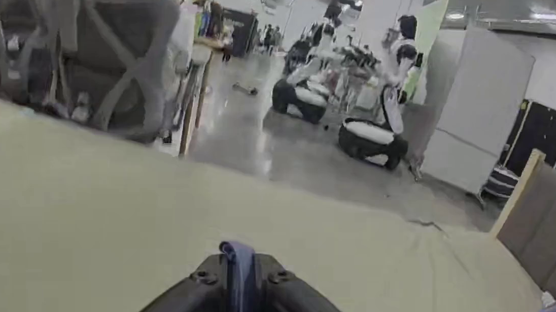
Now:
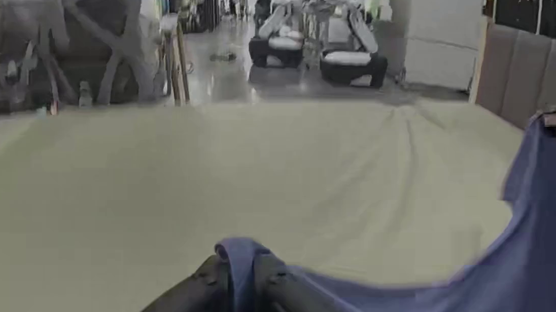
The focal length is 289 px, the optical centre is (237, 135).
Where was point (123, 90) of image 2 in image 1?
[127, 113]
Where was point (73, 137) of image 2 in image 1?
[46, 167]
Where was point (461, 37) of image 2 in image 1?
[487, 142]
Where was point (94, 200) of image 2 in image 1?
[40, 291]
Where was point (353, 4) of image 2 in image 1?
[392, 81]
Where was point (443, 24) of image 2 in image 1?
[473, 123]
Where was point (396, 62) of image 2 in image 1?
[417, 148]
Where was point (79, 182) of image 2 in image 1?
[31, 250]
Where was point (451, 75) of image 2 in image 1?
[466, 176]
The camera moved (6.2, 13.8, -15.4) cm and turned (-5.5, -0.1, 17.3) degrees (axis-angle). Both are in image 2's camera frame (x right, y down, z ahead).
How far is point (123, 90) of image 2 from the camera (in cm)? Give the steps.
Match in image 1: (127, 113)
Lens distortion: too large to triangulate
Estimated depth: about 108.2 cm
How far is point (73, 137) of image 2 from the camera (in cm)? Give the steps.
Match in image 1: (46, 167)
Lens distortion: too large to triangulate
Estimated depth: about 72.0 cm
